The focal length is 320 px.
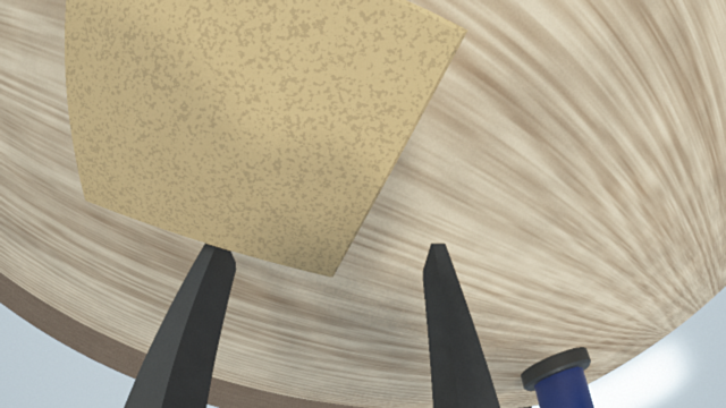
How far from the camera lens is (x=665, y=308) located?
0.251 metres

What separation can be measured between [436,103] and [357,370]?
0.246 m

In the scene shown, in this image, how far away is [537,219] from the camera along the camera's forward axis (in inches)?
5.56

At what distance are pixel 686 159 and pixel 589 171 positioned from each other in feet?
0.278

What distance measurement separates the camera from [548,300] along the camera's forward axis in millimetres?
195

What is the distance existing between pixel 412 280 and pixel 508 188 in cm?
7.4

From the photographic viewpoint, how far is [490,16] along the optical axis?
0.083m

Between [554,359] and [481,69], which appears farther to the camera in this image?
[554,359]

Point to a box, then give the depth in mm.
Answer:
(250,115), 49 mm

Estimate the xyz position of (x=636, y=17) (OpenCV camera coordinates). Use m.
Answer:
(0.106, -0.072, 0.074)

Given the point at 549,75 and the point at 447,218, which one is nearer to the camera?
the point at 549,75

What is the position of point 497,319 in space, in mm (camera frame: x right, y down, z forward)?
(98, 84, 206)

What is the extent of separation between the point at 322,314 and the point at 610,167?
0.186 metres

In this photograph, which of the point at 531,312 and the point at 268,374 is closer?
the point at 531,312

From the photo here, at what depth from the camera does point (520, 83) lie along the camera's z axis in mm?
98

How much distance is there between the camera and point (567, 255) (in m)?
0.162

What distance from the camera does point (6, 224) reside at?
14.4 centimetres

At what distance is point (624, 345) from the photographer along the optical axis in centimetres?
31.0
